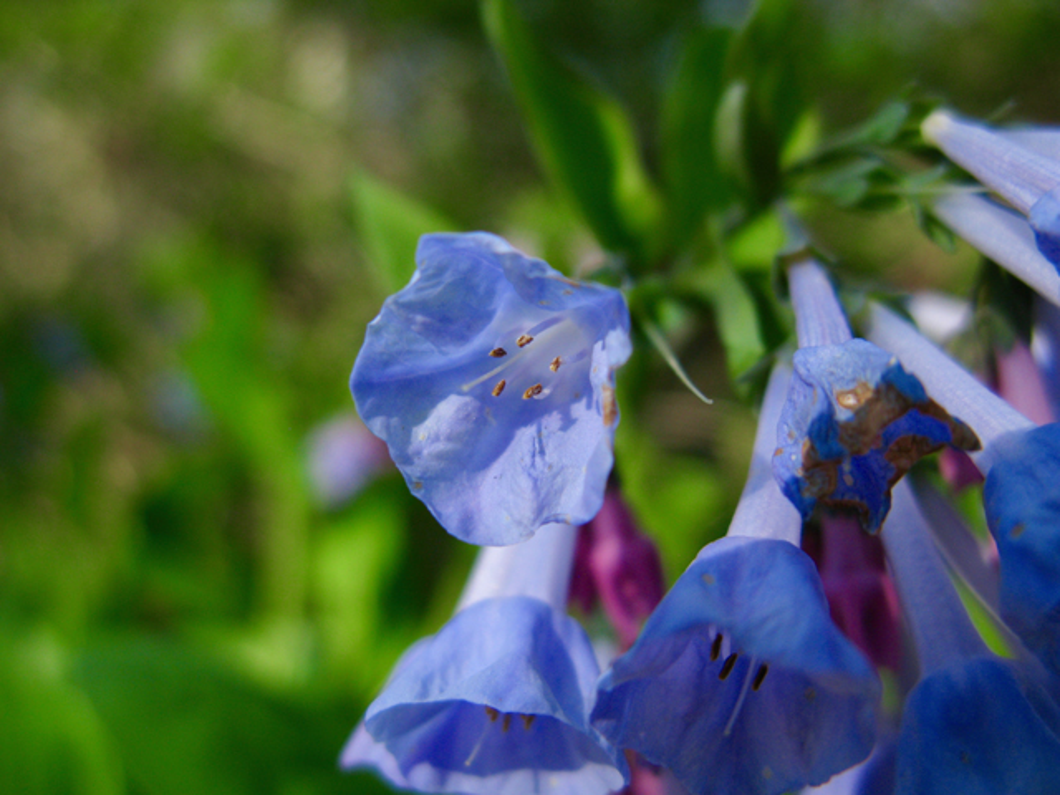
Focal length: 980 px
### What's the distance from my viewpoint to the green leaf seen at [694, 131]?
113 millimeters.

